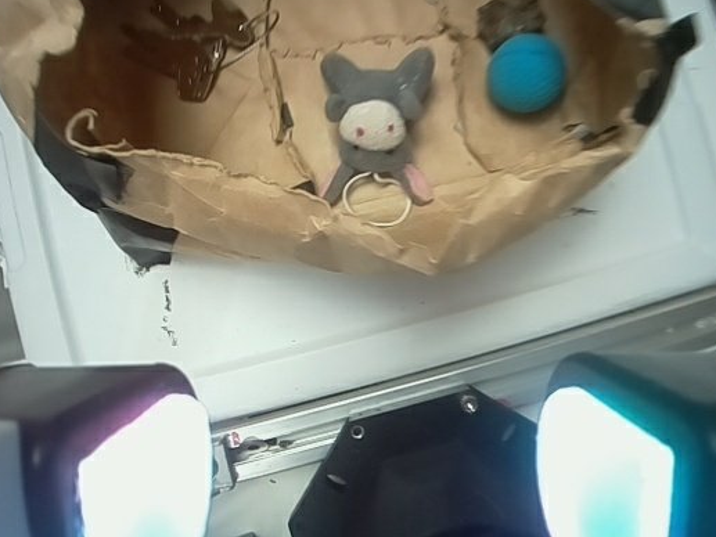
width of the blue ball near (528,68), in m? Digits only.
0.038
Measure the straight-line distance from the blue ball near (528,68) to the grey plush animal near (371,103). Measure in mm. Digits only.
80
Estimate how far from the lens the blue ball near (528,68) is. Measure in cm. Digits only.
22.4
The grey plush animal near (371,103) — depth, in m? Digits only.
0.221
